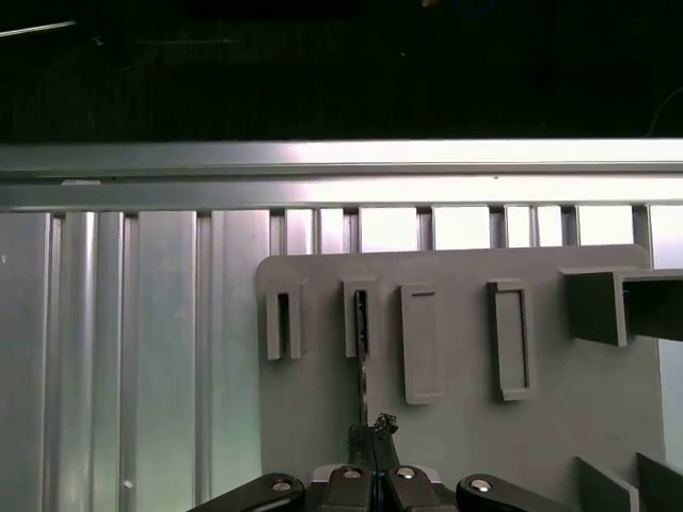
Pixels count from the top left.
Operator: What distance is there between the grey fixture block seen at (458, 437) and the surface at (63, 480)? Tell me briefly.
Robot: Just about 206 mm.
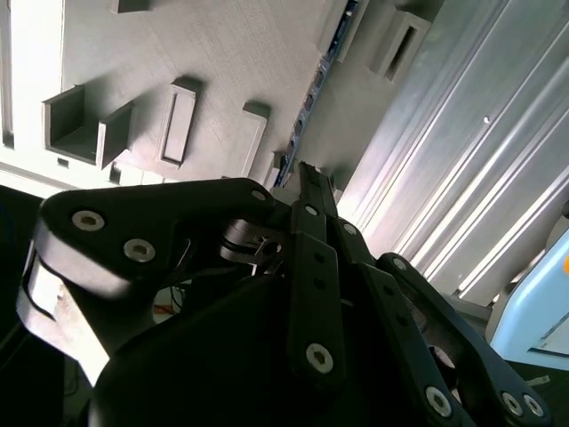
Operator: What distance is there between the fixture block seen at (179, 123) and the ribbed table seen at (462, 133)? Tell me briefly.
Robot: Just about 196 mm.
